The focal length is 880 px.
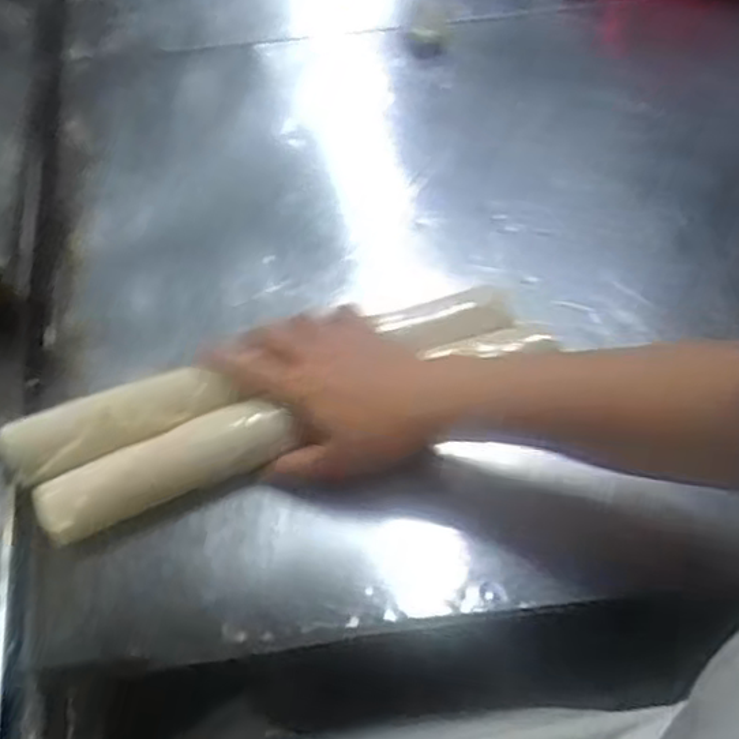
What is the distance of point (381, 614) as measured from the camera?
56.8 centimetres

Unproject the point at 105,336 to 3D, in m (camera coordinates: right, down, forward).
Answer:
(-0.206, -0.026, 0.673)

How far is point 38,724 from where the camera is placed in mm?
700

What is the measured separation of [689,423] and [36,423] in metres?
0.409

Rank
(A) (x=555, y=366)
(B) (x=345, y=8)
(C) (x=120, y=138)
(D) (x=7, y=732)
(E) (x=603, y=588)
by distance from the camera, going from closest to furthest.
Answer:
(A) (x=555, y=366) < (E) (x=603, y=588) < (D) (x=7, y=732) < (C) (x=120, y=138) < (B) (x=345, y=8)

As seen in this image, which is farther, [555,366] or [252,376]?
[252,376]

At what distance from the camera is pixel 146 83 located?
83.1cm

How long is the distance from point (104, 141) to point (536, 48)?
0.432 meters

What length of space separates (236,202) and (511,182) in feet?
0.795

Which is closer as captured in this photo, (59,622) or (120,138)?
(59,622)

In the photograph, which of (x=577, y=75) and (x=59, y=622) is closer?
(x=59, y=622)

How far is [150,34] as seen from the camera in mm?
874

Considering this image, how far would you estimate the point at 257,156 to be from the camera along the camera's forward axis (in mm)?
788

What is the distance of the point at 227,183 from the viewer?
0.776m

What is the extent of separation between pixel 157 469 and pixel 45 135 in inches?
14.35

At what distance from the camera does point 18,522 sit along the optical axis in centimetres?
58.1

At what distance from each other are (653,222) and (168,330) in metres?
0.408

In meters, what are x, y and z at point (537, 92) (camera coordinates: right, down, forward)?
(0.158, -0.261, 0.829)

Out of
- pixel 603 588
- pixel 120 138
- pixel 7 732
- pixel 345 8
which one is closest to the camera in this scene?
pixel 603 588

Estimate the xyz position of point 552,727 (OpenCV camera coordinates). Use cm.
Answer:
(11.0, 21.6, 55.5)

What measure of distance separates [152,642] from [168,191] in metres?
0.396

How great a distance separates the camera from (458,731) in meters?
0.596

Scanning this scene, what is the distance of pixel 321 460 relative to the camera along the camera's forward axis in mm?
596
